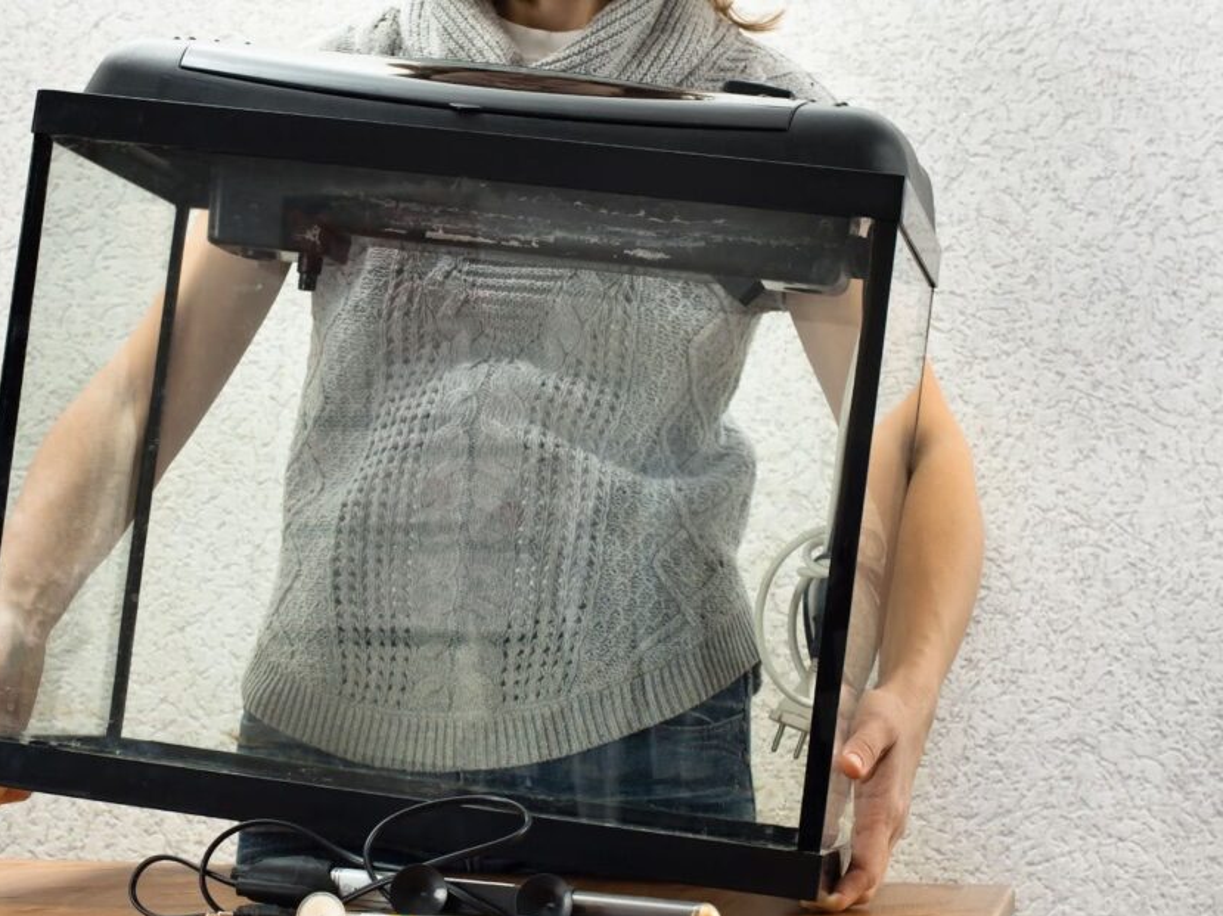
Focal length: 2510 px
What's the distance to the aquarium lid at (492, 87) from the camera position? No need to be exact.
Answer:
I'd estimate 151 centimeters.
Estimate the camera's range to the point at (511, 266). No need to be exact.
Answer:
It's roughly 151 centimeters from the lens.
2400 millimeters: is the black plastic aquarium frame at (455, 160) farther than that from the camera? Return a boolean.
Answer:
false
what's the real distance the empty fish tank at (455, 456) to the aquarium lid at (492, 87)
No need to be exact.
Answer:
Around 22 centimeters.
